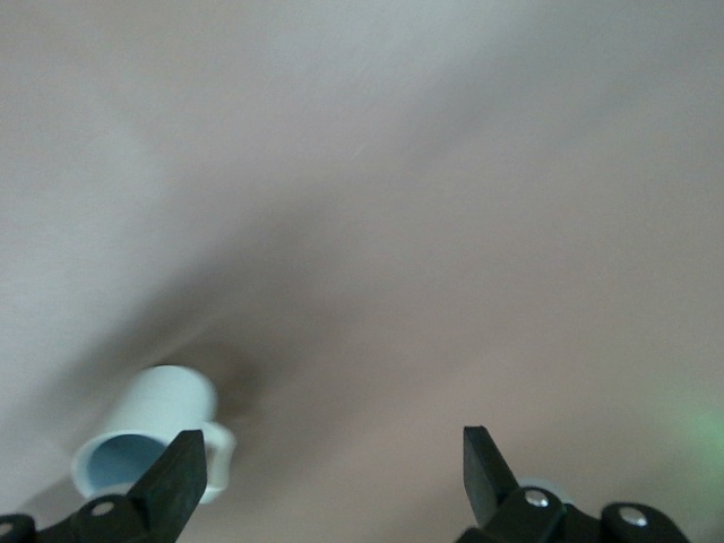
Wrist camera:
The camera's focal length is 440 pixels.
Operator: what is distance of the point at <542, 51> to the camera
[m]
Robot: 0.354
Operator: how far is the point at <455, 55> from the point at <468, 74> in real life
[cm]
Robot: 1.8
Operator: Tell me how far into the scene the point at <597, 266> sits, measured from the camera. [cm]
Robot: 43.2
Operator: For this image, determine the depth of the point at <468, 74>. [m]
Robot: 0.354
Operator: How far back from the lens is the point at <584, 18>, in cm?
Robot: 34.9
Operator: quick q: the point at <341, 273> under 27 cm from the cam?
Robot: no
